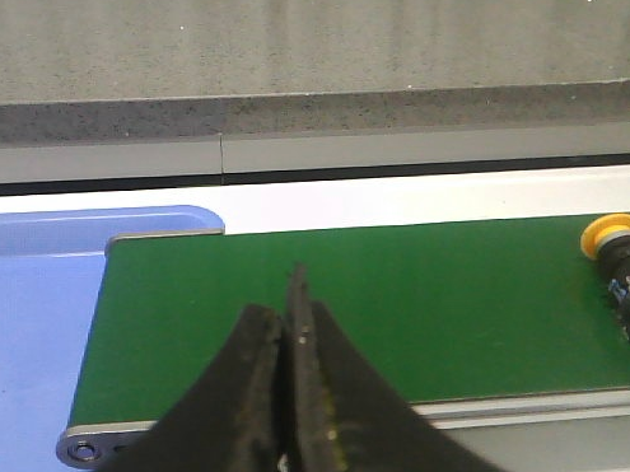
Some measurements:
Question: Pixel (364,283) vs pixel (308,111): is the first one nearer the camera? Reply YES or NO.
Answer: YES

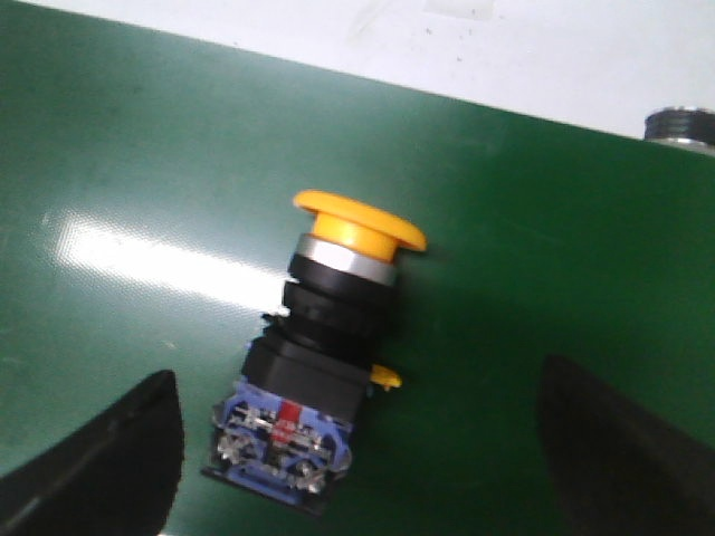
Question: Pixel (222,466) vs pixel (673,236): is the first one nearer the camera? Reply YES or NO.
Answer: YES

